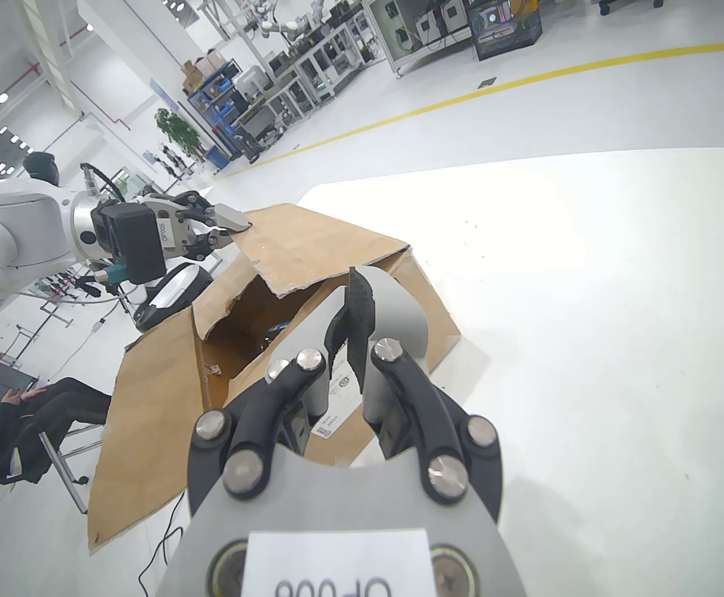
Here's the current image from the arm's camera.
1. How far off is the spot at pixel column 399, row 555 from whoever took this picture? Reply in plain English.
The spot at pixel column 399, row 555 sits 4.5 cm from the camera.
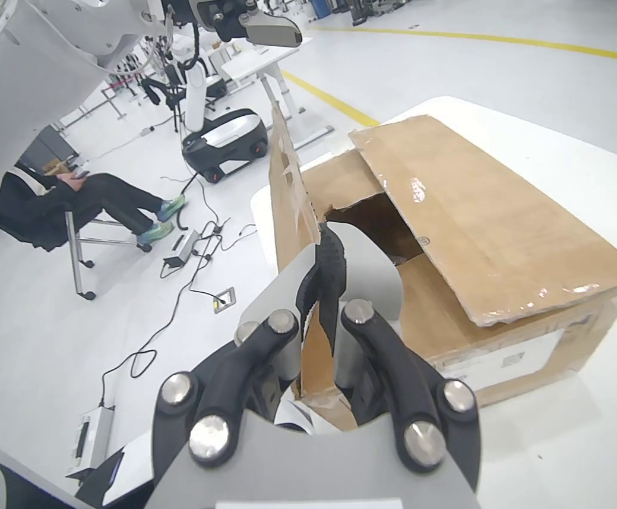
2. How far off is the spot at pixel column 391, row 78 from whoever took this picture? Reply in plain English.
The spot at pixel column 391, row 78 sits 234.5 cm from the camera.
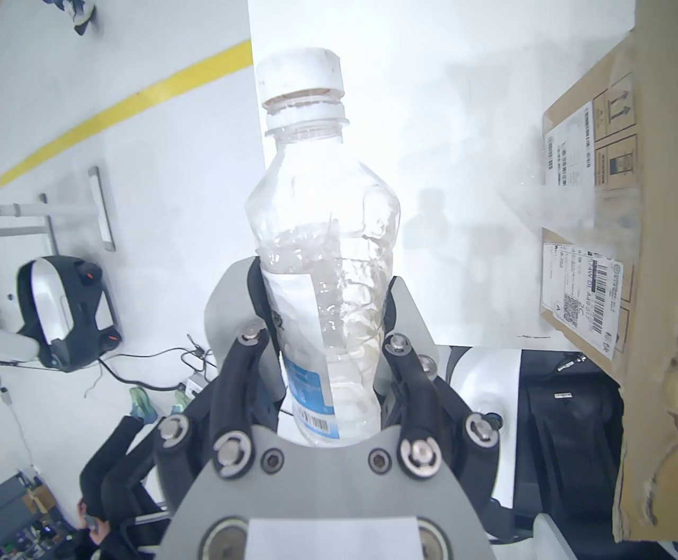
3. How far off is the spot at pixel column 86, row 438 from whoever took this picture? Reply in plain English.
The spot at pixel column 86, row 438 sits 208.4 cm from the camera.
